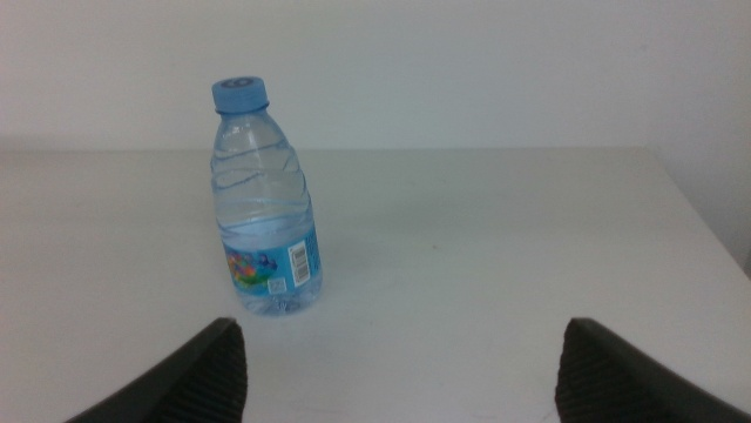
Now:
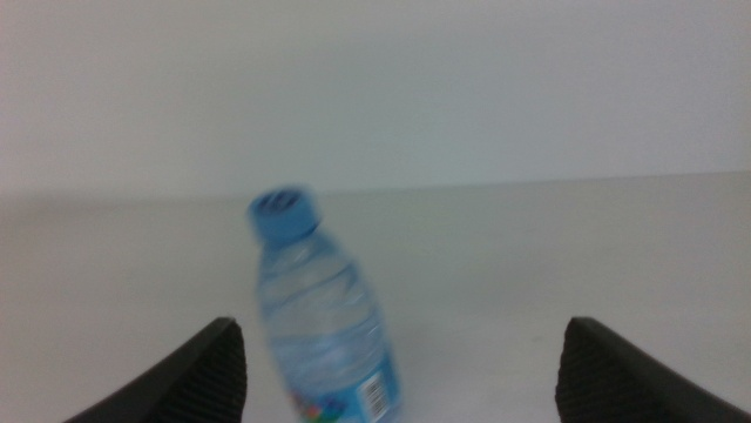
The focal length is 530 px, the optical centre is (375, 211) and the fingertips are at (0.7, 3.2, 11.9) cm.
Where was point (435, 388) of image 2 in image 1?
[349, 277]
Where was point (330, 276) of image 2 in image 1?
[272, 143]
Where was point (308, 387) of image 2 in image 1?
[245, 245]
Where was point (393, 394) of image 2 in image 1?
[315, 267]
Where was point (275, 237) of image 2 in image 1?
[233, 106]
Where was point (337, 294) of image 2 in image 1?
[277, 162]
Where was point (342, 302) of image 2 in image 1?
[282, 169]
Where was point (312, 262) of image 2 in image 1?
[260, 129]
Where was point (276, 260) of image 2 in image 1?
[231, 125]
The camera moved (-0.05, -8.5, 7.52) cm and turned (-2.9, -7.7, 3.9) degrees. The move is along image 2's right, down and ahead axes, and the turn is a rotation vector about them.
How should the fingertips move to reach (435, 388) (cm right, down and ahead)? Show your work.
Match in image 1: (349, 277)
Lens distortion: small
Without the rotation = (349, 277) rotated by (2.9, 7.7, -3.9) degrees = (424, 249)
Shift in y = 249 - 388 = -139 px
Pixels from centre = 249 - 211 = 38 px
Depth = (focal length · move down - pixels from centre · move ahead) / shift = (530 · (-8.5) - 38 · 7.52) / (-139) = (-4505 - 285.76) / (-139) = -4790.76 / (-139) = 34.5 cm
Right of the camera = (x - centre x) · depth / focal length = (435 - 375) · 34.5 / 530 = 3.9 cm
Down from the camera = (y - centre y) · depth / focal length = (388 - 211) · 34.5 / 530 = 11.5 cm
Offset = (right, down, depth) - fingertips = (3.9, 11.5, 34.5) - (0.7, 3.2, 11.9) = (3.2, 8.3, 22.6) cm
Is that point where the fingertips would close? no
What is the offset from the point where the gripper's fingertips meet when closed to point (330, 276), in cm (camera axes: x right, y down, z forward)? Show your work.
Match in image 1: (272, 143)
Lens distortion: small
Without the rotation = (272, 143) rotated by (2.9, 7.7, -3.9) degrees = (339, 122)
Shift in y = 122 - 276 = -154 px
Pixels from centre = 122 - 211 = -89 px
Depth = (focal length · move down - pixels from centre · move ahead) / shift = (530 · (-8.5) - (-89) · 7.52) / (-154) = (-4505 - (-669.28)) / (-154) = -3835.72 / (-154) = 24.9 cm
Right of the camera = (x - centre x) · depth / focal length = (330 - 375) · 24.9 / 530 = -2.1 cm
Down from the camera = (y - centre y) · depth / focal length = (276 - 211) · 24.9 / 530 = 3.1 cm
Offset = (right, down, depth) - fingertips = (-2.1, 3.1, 24.9) - (0.7, 3.2, 11.9) = (-2.8, -0.1, 13.0) cm
Is that point where the fingertips would close? no
